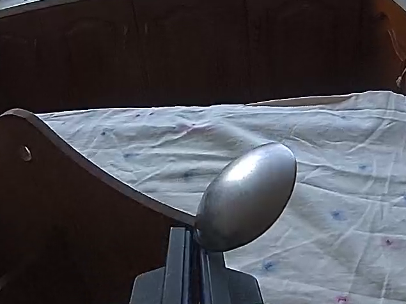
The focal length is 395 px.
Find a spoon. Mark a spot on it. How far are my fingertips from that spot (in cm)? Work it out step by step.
Where the fingertips would meet: at (191, 245), depth ≈ 12.9 cm
Spoon: at (247, 198), depth ≈ 10.3 cm
Ahead = object depth - fingertip depth = 10.3 - 12.9 = -2.6 cm
Right of the fingertips ≈ 1.5 cm
Down from the fingertips ≈ -2.0 cm
Straight-line distance = √(ahead² + right² + down²) = √((-2.6)² + 1.5² + (-2.0)²) = 3.6 cm
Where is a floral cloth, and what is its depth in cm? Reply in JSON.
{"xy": [404, 249], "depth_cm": 26.0}
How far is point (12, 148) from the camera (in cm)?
14.0
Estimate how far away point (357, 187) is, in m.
0.326
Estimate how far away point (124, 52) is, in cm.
127.4
